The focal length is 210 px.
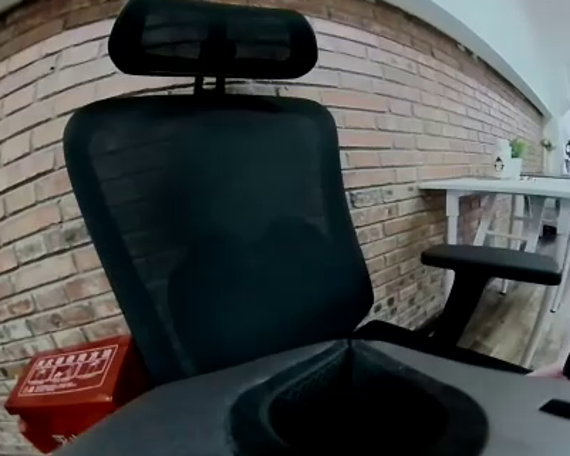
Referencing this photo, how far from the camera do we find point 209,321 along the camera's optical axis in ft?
1.10

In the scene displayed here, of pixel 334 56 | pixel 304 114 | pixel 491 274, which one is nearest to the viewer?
pixel 491 274

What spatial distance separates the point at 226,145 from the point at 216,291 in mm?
262

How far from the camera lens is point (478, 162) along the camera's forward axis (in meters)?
0.82

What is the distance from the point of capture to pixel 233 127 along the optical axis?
418mm

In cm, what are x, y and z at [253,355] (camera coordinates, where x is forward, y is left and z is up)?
(34.9, 6.3, -22.0)

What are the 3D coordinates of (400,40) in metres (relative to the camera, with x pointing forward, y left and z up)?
(0.591, -0.383, 0.733)

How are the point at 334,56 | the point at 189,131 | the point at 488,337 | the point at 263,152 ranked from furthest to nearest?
the point at 488,337
the point at 334,56
the point at 263,152
the point at 189,131

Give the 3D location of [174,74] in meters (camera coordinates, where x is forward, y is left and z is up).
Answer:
(0.338, 0.210, 0.267)

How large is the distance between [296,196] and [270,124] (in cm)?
16.8

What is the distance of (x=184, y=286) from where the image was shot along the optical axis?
0.33m

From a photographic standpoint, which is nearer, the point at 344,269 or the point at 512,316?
the point at 344,269

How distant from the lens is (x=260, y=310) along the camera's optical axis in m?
0.37

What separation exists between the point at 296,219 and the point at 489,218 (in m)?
0.67

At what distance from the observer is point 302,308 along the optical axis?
0.40m

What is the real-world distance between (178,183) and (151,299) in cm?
18.4

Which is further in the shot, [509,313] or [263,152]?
[509,313]

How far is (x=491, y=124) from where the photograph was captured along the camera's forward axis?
834 mm

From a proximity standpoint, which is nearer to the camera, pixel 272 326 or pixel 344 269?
pixel 272 326

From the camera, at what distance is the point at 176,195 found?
14.08 inches

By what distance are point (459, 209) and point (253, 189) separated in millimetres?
996

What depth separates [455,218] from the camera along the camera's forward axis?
592 millimetres

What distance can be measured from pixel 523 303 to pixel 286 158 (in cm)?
159.1
